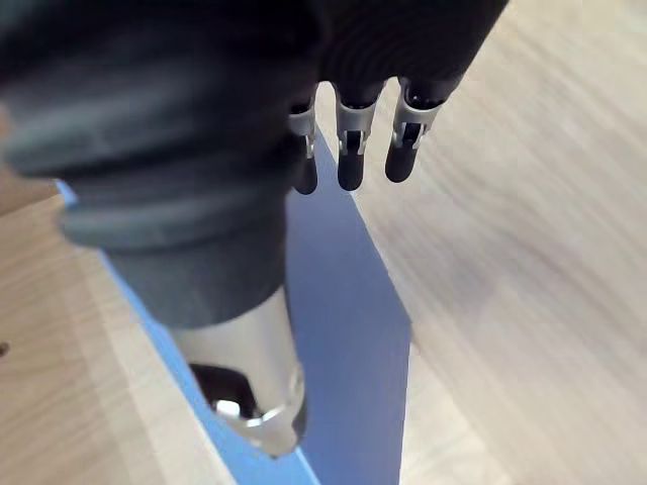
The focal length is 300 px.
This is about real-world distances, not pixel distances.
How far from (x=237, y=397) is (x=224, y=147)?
52mm

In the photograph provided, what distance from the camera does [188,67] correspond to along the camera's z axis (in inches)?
1.55

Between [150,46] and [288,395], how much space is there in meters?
0.07

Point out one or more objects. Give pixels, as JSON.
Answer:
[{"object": "folder", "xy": [354, 304]}]

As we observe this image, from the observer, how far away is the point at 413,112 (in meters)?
0.11

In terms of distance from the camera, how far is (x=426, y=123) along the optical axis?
11.9 centimetres

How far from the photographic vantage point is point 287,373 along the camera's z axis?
0.07 metres

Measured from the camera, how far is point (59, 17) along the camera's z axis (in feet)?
0.12

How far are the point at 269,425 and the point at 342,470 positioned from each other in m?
0.09

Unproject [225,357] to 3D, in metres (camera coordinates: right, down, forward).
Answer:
(-0.018, 0.021, 0.061)

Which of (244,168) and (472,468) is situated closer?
(244,168)

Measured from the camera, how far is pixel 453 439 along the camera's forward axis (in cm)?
28.5

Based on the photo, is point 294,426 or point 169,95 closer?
point 169,95

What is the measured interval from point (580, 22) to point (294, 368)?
0.12m

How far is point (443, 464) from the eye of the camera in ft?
1.03

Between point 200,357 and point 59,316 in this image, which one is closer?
point 200,357

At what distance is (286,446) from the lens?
0.08 meters

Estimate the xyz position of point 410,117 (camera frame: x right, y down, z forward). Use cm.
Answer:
(3.6, -5.1, 11.5)
